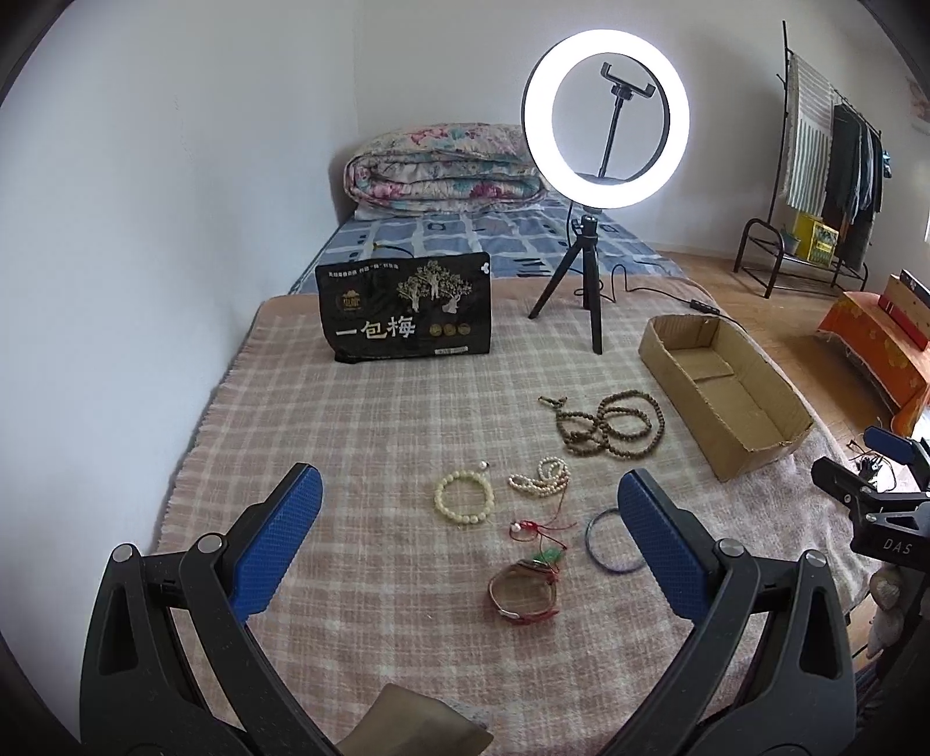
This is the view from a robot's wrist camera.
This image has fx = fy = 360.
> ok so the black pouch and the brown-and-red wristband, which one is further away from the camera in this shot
The black pouch
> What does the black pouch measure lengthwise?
23.6 cm
